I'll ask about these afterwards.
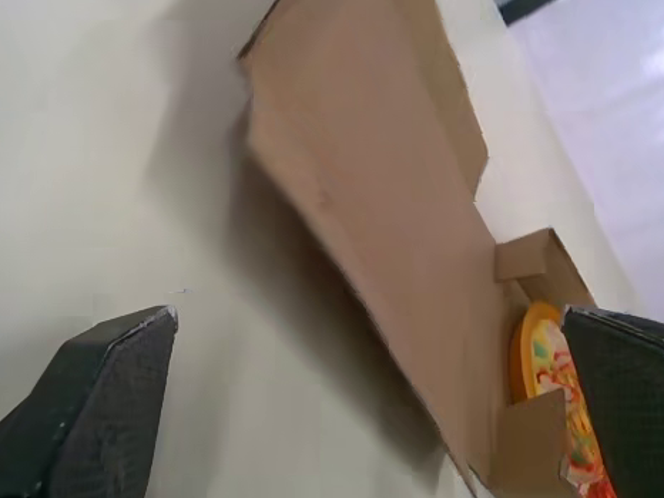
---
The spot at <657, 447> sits 0.073 meters from the camera.
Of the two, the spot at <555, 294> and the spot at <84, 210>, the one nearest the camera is the spot at <84, 210>.
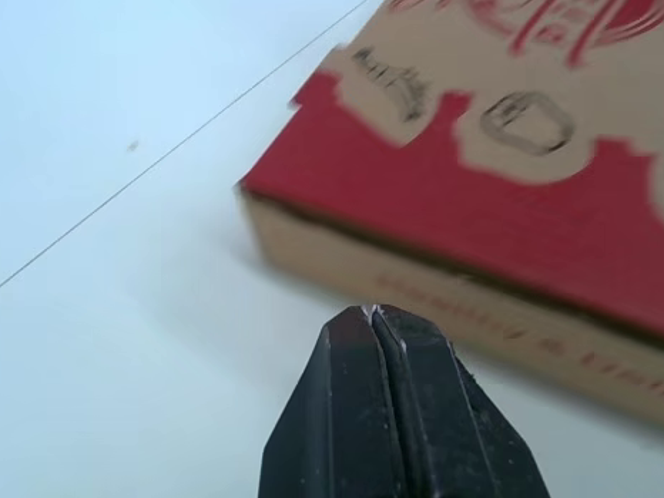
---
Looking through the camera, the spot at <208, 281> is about 0.195 meters away.
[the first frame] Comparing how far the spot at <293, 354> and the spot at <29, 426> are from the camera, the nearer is the spot at <29, 426>.
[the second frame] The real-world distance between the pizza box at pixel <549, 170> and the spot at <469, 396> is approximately 0.099 meters.
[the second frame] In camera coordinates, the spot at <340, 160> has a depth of 0.160 meters.
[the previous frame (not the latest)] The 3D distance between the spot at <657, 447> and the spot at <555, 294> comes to 0.315 meters.
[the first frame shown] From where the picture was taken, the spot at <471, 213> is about 0.329 meters away.
